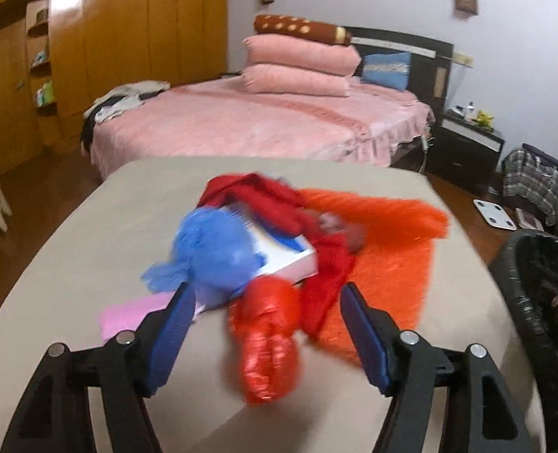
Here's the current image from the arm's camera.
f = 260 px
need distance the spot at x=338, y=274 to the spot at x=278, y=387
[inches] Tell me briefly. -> Estimated: 4.1 in.
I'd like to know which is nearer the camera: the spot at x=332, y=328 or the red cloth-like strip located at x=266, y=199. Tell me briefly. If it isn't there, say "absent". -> The spot at x=332, y=328 sits closer.
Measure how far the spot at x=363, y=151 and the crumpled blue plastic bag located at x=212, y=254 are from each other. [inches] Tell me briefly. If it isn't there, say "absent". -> Best guess: 34.1 in.
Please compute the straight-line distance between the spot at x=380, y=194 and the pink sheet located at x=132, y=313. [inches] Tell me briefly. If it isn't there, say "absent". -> Straight line: 13.6 in.
